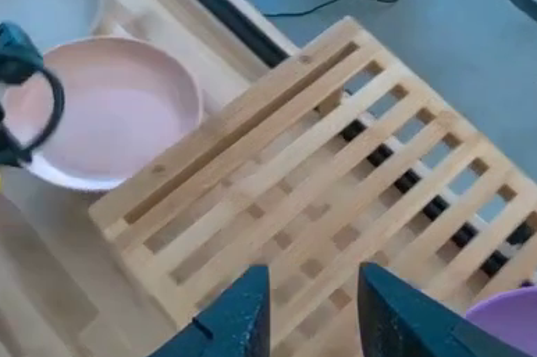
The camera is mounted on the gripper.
Prompt: Current distance from fingertips to the pink plate @ x=134, y=106?
Response: Around 449mm to the pink plate @ x=134, y=106.

